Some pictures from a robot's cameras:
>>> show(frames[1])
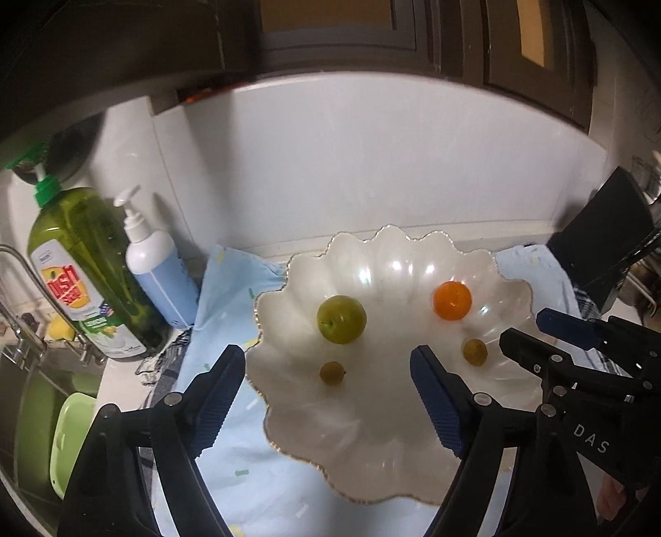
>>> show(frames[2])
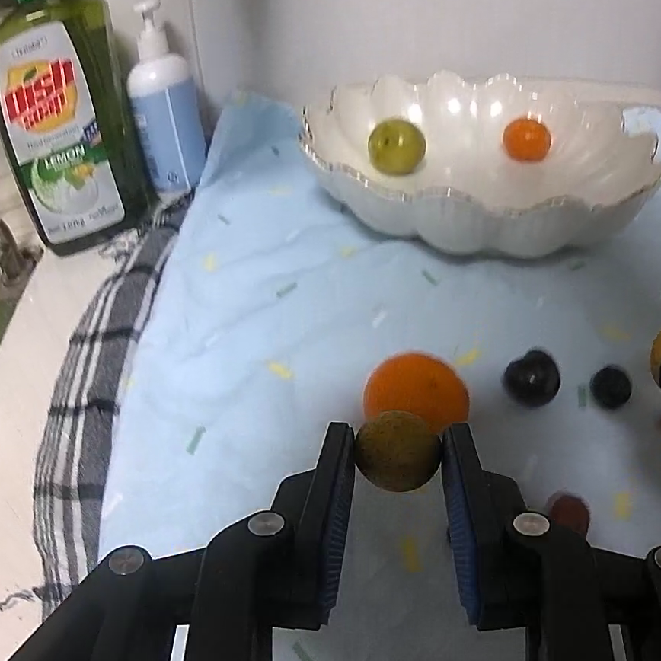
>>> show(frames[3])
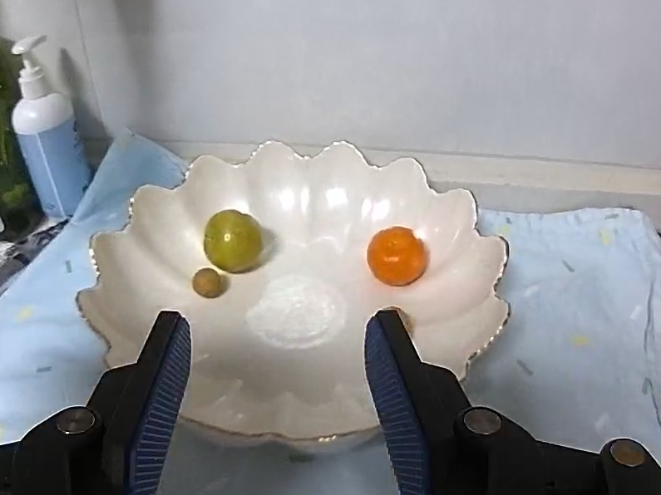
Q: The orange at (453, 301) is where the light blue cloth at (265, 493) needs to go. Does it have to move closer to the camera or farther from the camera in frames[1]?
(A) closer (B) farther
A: B
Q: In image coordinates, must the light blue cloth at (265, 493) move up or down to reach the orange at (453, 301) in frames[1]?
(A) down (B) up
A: B
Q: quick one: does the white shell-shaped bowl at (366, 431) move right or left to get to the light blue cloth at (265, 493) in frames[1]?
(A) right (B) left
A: B
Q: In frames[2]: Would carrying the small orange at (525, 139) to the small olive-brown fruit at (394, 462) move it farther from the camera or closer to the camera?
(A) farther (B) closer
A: B
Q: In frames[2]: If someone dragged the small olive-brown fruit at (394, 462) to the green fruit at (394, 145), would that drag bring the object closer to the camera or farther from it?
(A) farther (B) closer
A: A
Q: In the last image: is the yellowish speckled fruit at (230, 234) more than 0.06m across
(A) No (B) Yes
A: A
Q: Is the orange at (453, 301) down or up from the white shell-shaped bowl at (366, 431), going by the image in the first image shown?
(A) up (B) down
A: A
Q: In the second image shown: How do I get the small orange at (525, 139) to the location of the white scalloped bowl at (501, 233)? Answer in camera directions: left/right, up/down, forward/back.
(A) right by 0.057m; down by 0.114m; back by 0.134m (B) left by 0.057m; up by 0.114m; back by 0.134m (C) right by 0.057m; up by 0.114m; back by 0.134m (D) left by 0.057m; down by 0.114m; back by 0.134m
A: D
